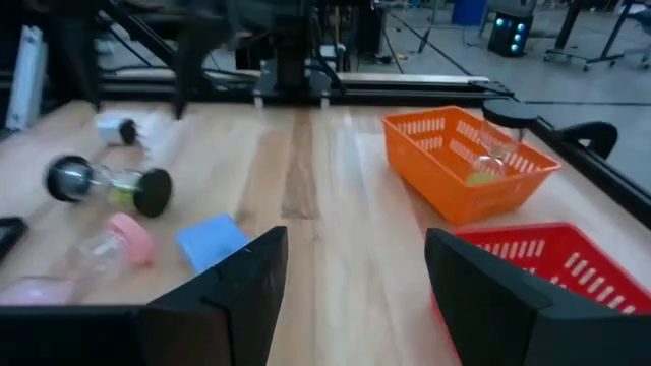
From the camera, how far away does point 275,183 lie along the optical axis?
364 millimetres

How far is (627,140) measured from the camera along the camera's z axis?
2.523m

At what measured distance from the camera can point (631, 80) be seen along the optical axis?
362.6 cm

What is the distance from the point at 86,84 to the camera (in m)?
0.206

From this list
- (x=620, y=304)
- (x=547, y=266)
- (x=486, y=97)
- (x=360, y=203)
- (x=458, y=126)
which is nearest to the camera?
(x=620, y=304)

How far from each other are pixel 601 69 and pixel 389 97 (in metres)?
4.867

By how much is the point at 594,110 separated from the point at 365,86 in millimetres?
3415

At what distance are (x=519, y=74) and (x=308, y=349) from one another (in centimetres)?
431.6

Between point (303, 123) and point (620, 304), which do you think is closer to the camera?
point (620, 304)

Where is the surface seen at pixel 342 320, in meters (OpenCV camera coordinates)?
(0.011, 0.096, 0.230)

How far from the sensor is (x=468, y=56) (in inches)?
166.74

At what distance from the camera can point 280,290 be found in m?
0.096

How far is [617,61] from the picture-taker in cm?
423.1

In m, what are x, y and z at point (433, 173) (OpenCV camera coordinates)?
(0.102, -0.010, 0.313)

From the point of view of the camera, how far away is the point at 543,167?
0.313 m

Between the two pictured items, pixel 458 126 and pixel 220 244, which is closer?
pixel 220 244

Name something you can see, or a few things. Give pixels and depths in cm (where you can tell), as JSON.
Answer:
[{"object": "orange basket", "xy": [468, 162]}, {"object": "blue block", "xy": [212, 242], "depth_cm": 25.0}]

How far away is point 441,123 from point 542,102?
3.272 m
